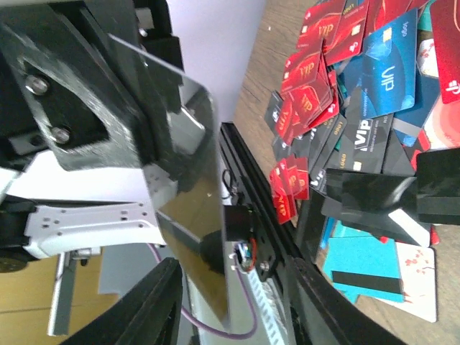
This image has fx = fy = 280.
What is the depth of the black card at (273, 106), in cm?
45.1
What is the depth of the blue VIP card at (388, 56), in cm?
25.6
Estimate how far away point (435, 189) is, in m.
0.207
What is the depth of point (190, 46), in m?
0.586
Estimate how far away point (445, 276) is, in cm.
20.0
